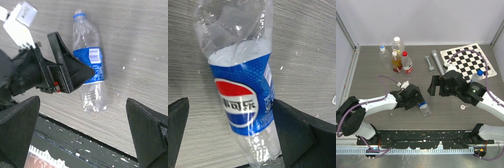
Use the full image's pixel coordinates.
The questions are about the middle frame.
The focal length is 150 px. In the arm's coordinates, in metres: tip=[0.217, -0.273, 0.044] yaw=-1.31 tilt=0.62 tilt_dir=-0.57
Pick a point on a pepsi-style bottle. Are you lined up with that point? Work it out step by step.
Pepsi-style bottle: at (241, 94)
Spot straight below the gripper: (229, 103)
Gap right in the picture: about 0.001 m
Gap up in the picture: about 0.019 m
Picture right, in the arm's axes = (cos(yaw), sin(yaw)) = (cos(-1.31), sin(-1.31)) = (0.258, -0.966)
Picture up, in the arm's axes = (-sin(yaw), cos(yaw)) = (0.966, 0.258)
Move = gap right * picture right + gap up * picture up = 0.001 * (0.258, -0.966) + 0.019 * (0.966, 0.258) = (0.019, 0.004) m
Target = tip + move = (0.217, -0.273) + (0.019, 0.004) = (0.236, -0.269) m
Length of the move = sqrt(0.019^2 + 0.004^2) = 0.019 m
Lined up (within 0.02 m)? 0.019 < 0.02, so yes
